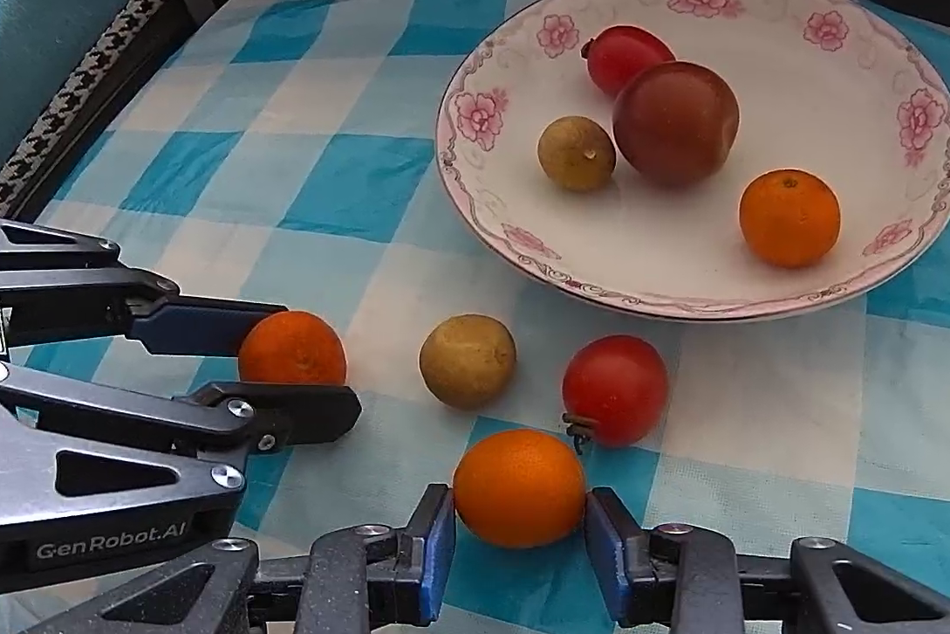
Input: On the screen, which way vertically is the floral white plate at [841, 101] from the red tomato at [613, 382]? Up or down?
Output: up
Input: On the screen, to get to the floral white plate at [841, 101], which vertical direction does the small orange tangerine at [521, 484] need to take?
Output: up
Input: Which side of the image would the small orange tangerine move toward on its way to the floral white plate at [841, 101], the left or the right?
Output: right
Input: Is the red tomato at [613, 382] more than 1 cm wide from edge to edge? Reply YES or NO.
Output: YES
Input: In terms of distance from the camera, is the floral white plate at [841, 101] closer or farther than the small orange tangerine?
Output: farther
Input: Going by the photo, to move the floral white plate at [841, 101] to where the red tomato at [613, 382] is, would you go right or left?
Output: left
